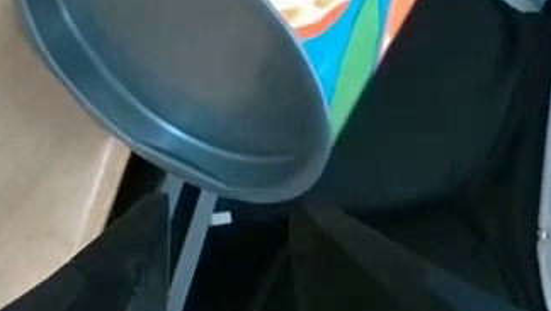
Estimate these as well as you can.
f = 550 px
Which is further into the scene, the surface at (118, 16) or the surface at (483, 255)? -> The surface at (483, 255)
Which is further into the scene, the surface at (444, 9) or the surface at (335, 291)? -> The surface at (444, 9)
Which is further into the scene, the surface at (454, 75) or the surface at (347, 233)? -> The surface at (454, 75)
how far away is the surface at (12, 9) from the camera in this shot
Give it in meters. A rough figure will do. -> 0.10 m
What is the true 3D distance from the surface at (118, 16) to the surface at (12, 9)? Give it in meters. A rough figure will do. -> 0.03 m
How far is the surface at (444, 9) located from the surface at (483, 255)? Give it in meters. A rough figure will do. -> 0.21 m
